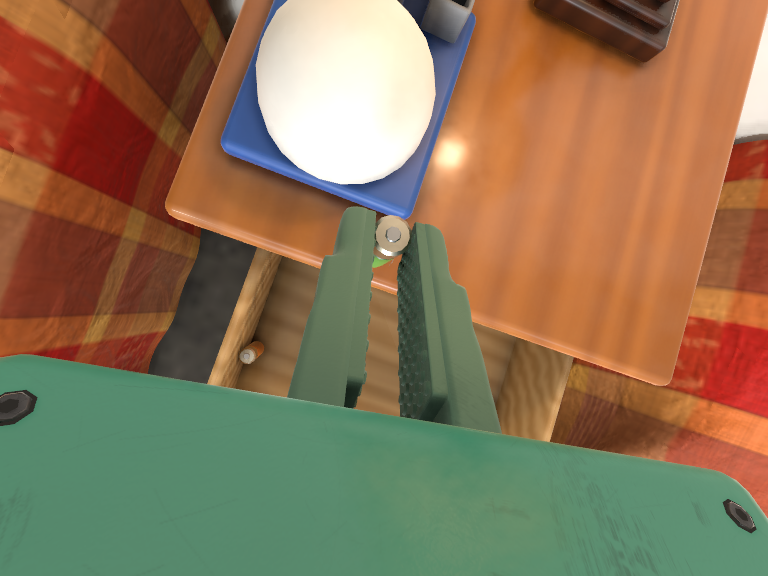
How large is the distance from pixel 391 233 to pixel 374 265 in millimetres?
40

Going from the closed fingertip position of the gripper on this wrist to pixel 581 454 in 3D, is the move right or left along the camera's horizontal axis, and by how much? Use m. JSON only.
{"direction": "right", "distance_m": 0.028}

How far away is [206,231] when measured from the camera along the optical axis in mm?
904

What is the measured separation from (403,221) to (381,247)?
12 millimetres

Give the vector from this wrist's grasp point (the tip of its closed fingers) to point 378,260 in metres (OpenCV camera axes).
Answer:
(-0.004, 0.016, -0.004)

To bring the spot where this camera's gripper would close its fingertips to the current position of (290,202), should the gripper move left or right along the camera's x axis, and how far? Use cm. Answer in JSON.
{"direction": "left", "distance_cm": 6.2}

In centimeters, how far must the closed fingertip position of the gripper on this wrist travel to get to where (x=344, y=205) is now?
10.5

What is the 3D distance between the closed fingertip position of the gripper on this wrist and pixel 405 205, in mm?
92

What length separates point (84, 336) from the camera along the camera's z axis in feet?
1.847

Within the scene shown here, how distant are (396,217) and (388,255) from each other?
1.3 centimetres

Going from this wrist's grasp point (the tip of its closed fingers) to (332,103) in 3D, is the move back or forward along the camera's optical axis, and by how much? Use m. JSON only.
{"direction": "forward", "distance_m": 0.030}

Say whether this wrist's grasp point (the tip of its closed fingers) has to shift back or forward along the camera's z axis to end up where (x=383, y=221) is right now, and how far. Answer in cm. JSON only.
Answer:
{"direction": "back", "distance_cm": 2.2}

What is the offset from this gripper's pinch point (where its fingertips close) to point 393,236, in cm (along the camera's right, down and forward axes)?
(0.2, 1.0, -2.4)

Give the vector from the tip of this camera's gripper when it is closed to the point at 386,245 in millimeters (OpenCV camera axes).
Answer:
(-1, 13, -23)

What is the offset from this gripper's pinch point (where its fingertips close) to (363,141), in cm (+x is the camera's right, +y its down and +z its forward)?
(-1.2, -4.9, 4.4)

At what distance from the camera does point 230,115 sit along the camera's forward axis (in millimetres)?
217

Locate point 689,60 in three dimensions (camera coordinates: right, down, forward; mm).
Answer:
(244, -182, 291)

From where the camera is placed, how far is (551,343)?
26.6 cm

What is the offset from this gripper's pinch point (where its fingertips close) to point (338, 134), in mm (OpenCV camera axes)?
(-24, -51, 40)

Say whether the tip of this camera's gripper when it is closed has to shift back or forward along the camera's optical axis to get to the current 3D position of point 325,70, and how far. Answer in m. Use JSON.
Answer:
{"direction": "forward", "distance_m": 0.024}
